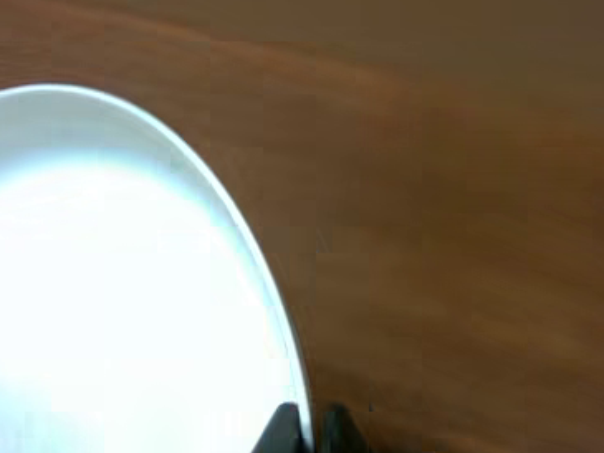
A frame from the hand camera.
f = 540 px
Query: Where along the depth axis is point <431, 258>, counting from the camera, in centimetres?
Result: The depth is 31.1 centimetres.
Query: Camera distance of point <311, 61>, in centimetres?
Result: Looks like 40.0 centimetres.
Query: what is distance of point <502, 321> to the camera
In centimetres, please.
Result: The camera is 29.0 centimetres from point <502, 321>.
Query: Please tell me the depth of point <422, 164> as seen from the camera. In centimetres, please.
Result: The depth is 34.9 centimetres.
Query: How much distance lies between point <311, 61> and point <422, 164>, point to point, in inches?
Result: Close to 4.7 inches.
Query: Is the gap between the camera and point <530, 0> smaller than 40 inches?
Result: Yep
